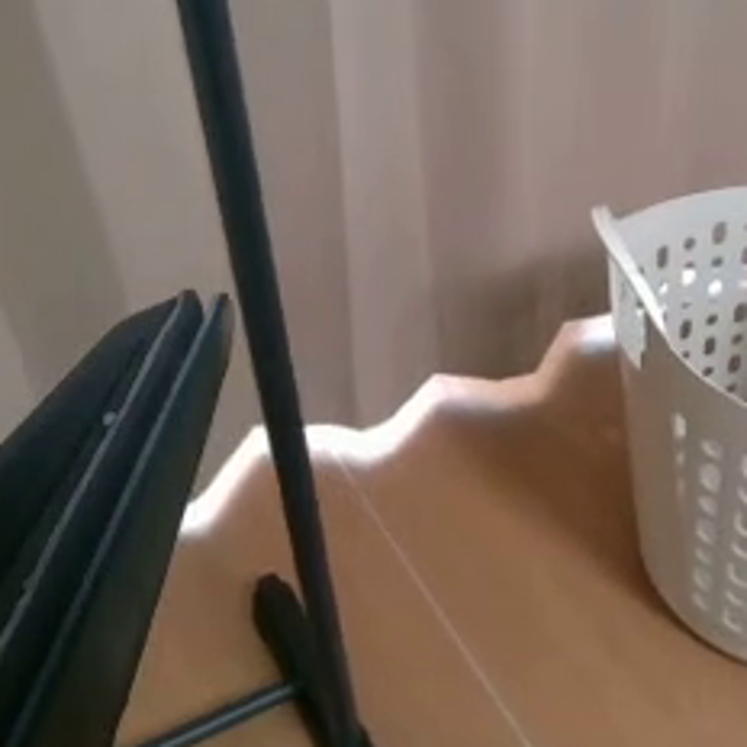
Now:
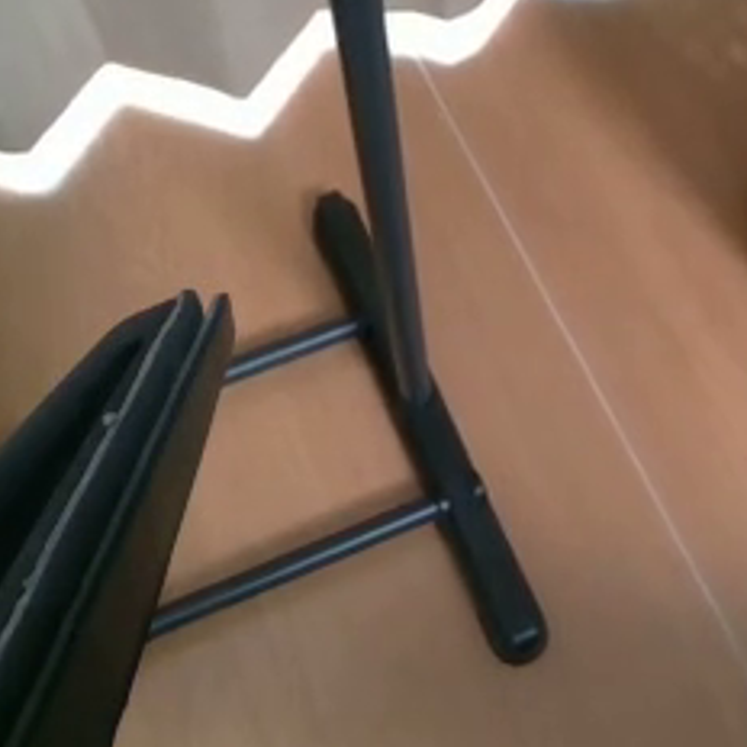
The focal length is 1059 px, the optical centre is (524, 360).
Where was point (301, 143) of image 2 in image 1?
[242, 542]
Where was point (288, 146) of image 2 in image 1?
[230, 546]
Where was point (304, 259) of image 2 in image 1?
[244, 639]
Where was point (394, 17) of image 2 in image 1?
[320, 434]
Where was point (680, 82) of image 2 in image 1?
[566, 462]
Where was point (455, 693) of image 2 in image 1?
out of view
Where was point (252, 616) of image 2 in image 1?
out of view
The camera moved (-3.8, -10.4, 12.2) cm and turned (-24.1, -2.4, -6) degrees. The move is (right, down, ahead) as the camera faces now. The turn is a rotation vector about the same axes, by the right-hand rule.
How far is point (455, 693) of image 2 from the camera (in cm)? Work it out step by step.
In image 1: out of view, so can't triangulate
Estimated depth ≈ 71.6 cm
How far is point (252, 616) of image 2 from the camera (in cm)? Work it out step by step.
In image 1: out of view, so can't triangulate
Estimated depth ≈ 73.7 cm
